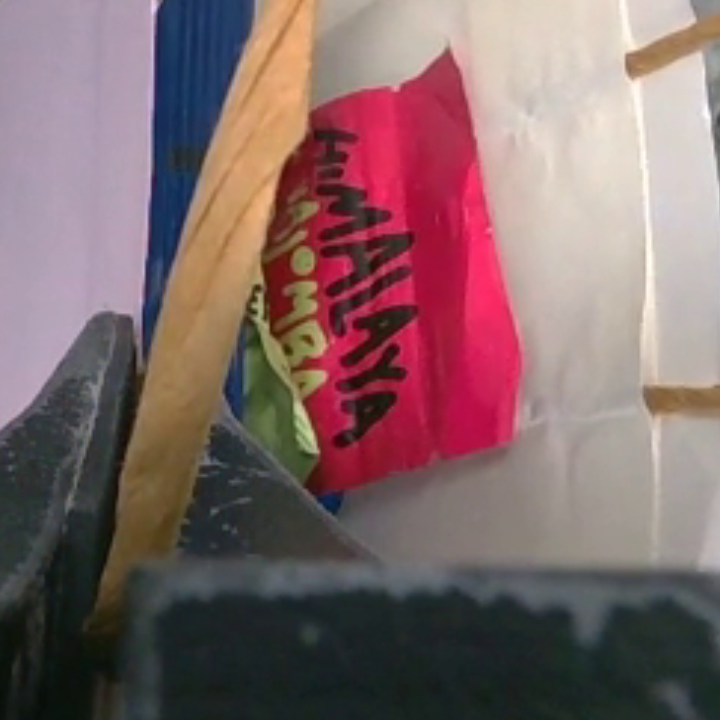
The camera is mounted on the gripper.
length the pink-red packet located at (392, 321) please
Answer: 7.6 cm.
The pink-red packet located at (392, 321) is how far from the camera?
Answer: 22.1 cm.
